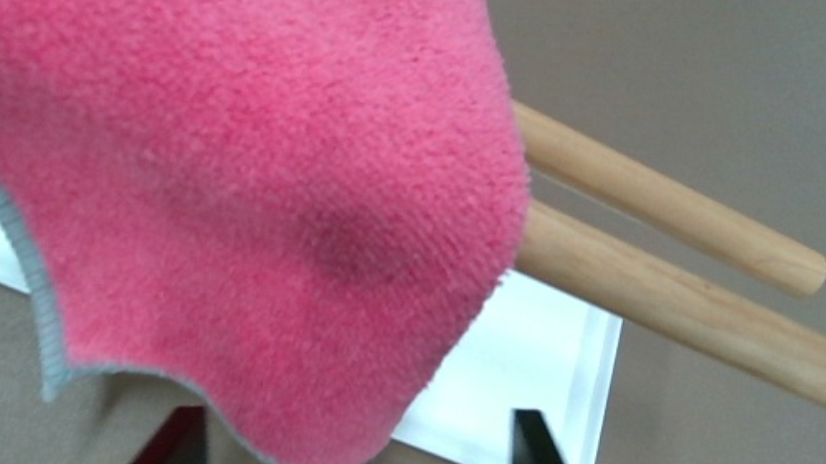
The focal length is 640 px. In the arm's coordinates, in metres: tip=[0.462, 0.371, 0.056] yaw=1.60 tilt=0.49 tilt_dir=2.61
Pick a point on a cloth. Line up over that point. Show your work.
Cloth: at (232, 116)
Spot straight below the gripper: (359, 430)
Error right in the picture ≈ -0.037 m
Error up in the picture ≈ 0.051 m
Picture right, in the arm's axes = (cos(yaw), sin(yaw)) = (cos(1.60), sin(1.60)) = (-0.029, 1.000)
Picture up, in the arm's axes = (-sin(yaw), cos(yaw)) = (-1.000, -0.029)
Move = error right · picture right + error up · picture up = -0.037 · (-0.029, 1.000) + 0.051 · (-1.000, -0.029) = (-0.050, -0.038) m
New position = tip + move = (0.462, 0.371) + (-0.050, -0.038) = (0.412, 0.333) m
Distance to move = √((-0.050)² + (-0.038)²) = 0.063 m
Already lined up (within 0.02 m)? 0.063 ≥ 0.02, so no
